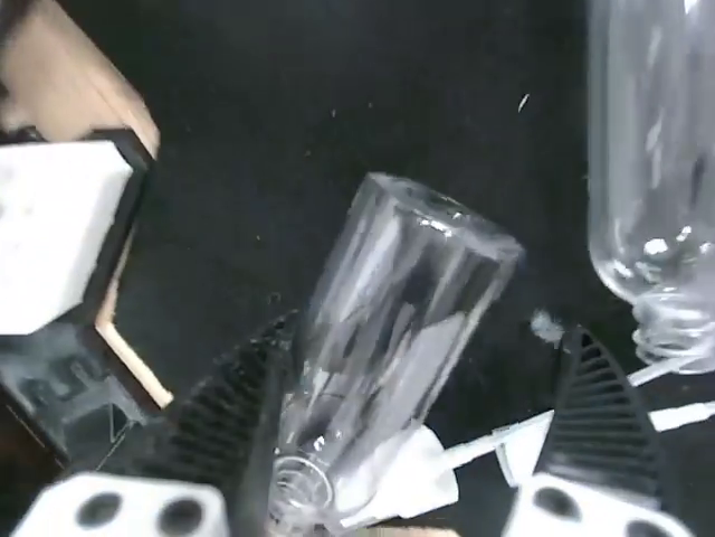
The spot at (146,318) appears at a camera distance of 168 millimeters.
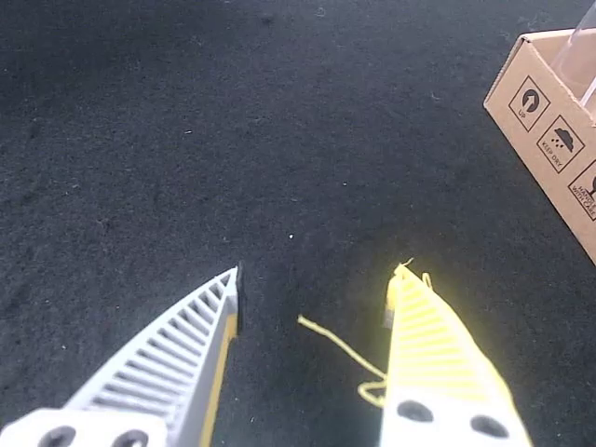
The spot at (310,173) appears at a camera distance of 257 millimeters.
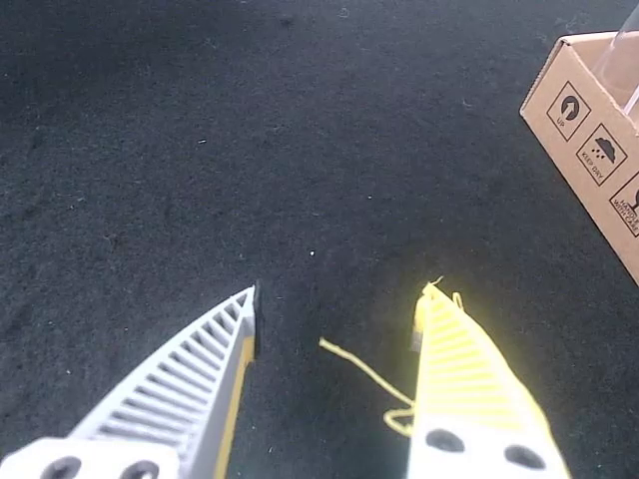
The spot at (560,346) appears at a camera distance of 207 millimeters.
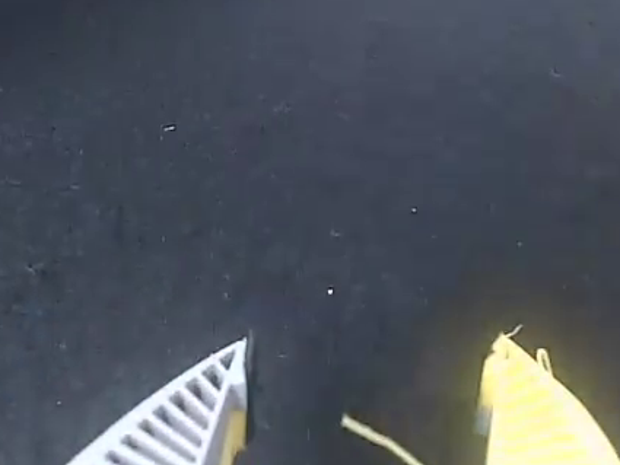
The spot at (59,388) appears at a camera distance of 204 millimeters.
